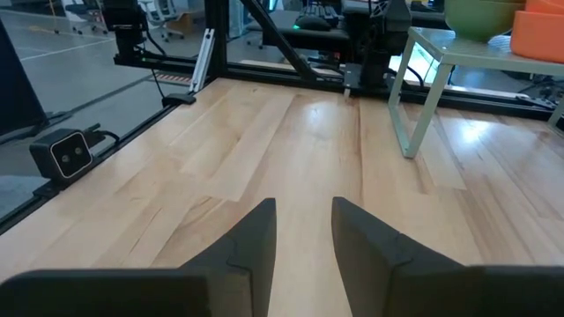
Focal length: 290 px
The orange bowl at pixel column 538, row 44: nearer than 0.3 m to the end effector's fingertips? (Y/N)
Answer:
N
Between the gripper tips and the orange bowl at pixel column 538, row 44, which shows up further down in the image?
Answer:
the gripper tips
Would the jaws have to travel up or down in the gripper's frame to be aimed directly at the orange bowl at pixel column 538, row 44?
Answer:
up
